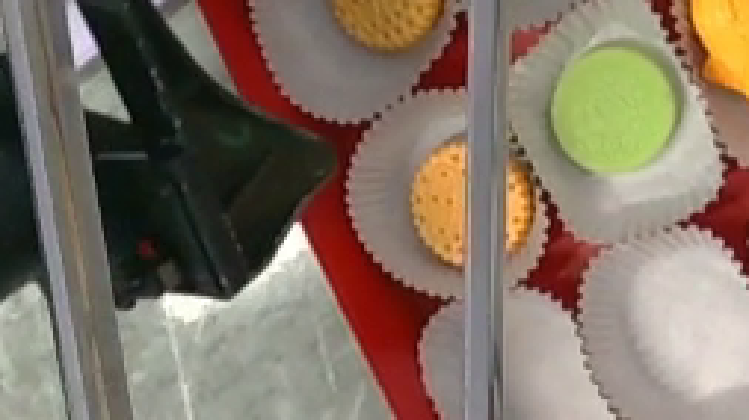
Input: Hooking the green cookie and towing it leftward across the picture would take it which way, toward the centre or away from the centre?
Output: toward the centre
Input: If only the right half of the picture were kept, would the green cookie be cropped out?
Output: no
